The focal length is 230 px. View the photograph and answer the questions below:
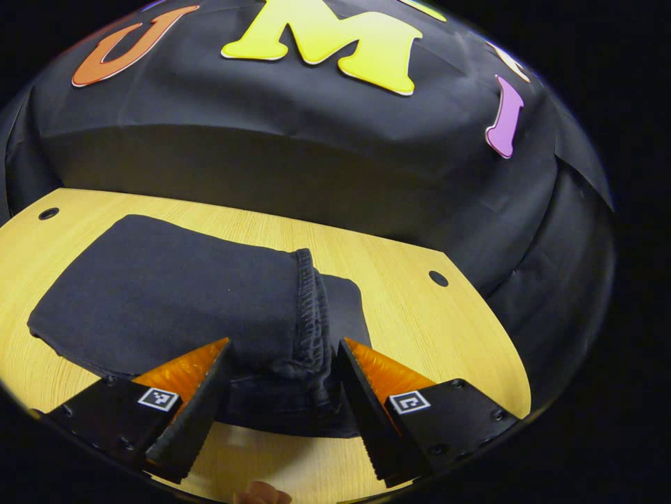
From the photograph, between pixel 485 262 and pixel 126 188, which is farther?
pixel 485 262

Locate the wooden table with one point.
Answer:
(407,329)

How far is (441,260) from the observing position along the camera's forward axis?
499 mm

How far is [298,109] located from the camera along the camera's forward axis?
0.276 meters

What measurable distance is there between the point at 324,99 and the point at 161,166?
31.2 centimetres

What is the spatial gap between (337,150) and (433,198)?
0.234 meters

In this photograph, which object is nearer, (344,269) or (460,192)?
(344,269)

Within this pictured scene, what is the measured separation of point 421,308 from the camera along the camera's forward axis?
325mm

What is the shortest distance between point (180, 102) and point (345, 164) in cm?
31.0

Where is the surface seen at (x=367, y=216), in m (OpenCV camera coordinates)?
(0.067, -0.082, 0.454)

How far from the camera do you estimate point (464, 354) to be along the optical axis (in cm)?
26.5

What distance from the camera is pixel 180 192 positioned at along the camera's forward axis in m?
0.338

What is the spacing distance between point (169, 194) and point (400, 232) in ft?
1.640

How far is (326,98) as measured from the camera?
27.2cm

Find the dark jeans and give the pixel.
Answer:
[177, 293]

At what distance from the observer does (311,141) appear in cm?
31.5

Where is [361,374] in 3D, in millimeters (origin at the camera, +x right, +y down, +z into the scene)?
(17, 73, 102)

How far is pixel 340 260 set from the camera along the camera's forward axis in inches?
14.32
